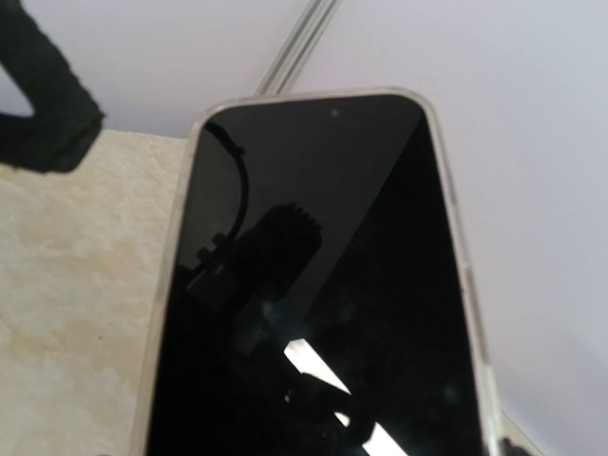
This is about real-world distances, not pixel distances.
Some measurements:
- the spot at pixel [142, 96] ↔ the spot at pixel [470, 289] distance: 58.8 cm
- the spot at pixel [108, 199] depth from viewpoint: 44.4 cm
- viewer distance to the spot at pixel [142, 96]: 60.7 cm
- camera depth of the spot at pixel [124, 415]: 27.7 cm
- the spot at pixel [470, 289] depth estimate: 10.6 cm
